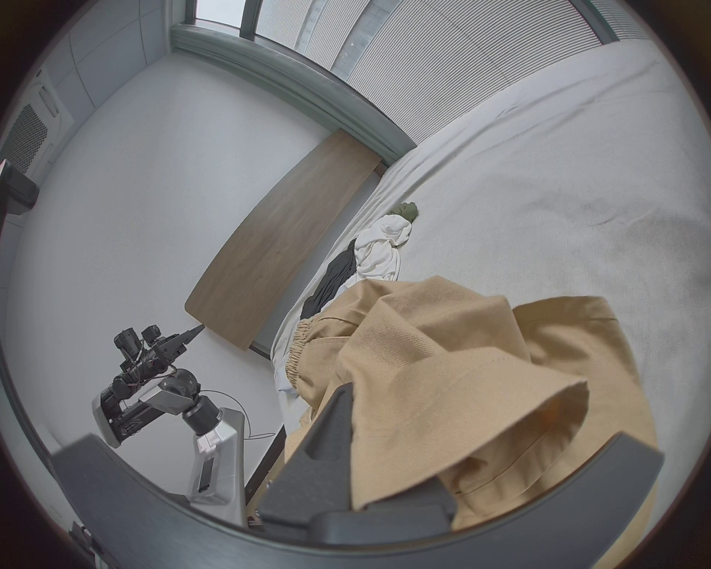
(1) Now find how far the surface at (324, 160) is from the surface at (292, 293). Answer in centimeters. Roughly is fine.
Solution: 85 cm
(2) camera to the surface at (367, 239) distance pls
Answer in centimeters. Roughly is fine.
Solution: 47 cm
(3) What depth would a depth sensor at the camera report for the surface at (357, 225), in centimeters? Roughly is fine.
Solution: 91 cm
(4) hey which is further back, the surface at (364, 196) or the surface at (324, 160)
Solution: the surface at (364, 196)
